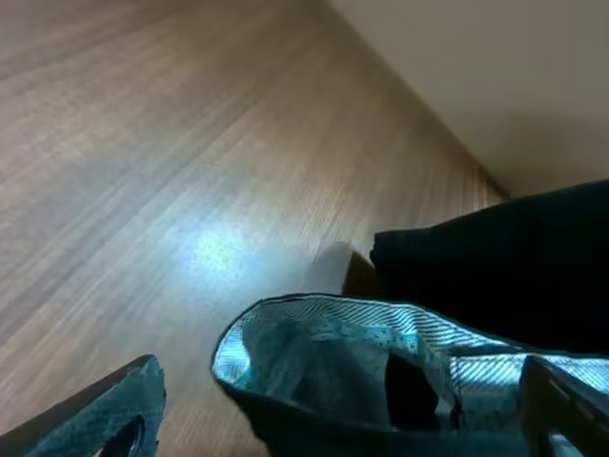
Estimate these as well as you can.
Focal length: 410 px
Give me the range from the camera to the spot at (377,23).
=> Around 62.6 centimetres.
Please tell me the depth of the spot at (292,84) as seen from the camera.
=> Around 49.7 centimetres.
Is the spot at (71,264) or is the spot at (98,392) the farther one from the camera?
=> The spot at (71,264).
Depth-wise, which is further back, the spot at (548,72) or the spot at (234,262)?
=> The spot at (548,72).
What's the camera's distance to the spot at (367,241)?
=> Around 45.9 centimetres.
How far are the spot at (377,23) and the spot at (98,392) from each other?
=> Around 66.6 centimetres.
Distance between the spot at (234,262) and the spot at (548,72) please
=> Around 55.9 centimetres.
